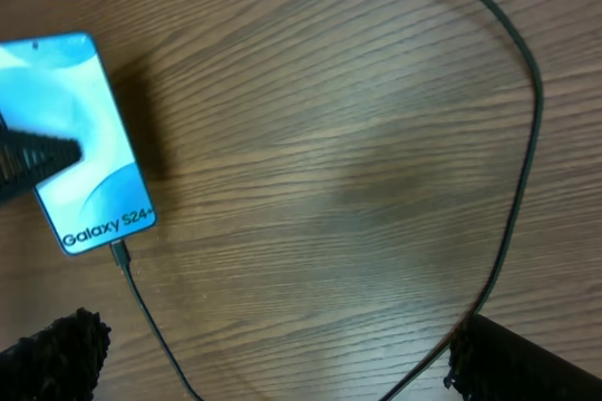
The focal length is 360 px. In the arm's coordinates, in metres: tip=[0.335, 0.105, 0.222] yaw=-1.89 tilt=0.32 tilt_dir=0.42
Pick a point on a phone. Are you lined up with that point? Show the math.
Phone: at (41, 74)
Where the gripper would land: (345, 190)
Gap right in the image ≈ -0.201 m
Gap up in the image ≈ 0.089 m
Image right, in the arm's axes = (cos(yaw), sin(yaw)) = (cos(-1.89), sin(-1.89)) = (-0.314, -0.949)
Image up, in the arm's axes = (-sin(yaw), cos(yaw)) = (0.949, -0.314)
Move = gap right × image right + gap up × image up = -0.201 × (-0.314, -0.949) + 0.089 × (0.949, -0.314) = (0.148, 0.163) m
Goal = tip + move = (0.335, 0.105) + (0.148, 0.163) = (0.483, 0.268) m
Distance to move = √(0.148² + 0.163²) = 0.220 m
Lined up (within 0.02 m)? 0.220 ≥ 0.02, so no
